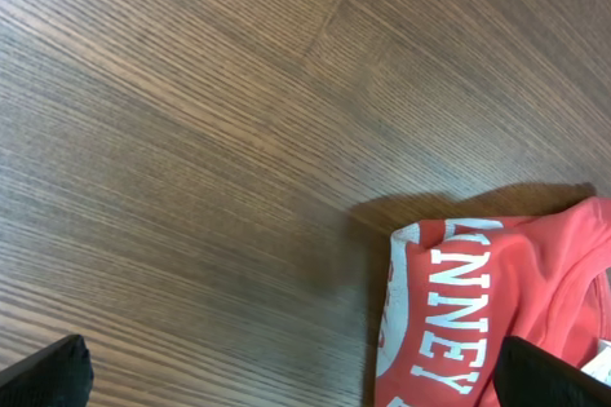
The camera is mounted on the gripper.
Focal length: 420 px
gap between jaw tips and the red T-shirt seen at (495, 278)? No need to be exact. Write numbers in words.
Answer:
Two hundred eleven millimetres.
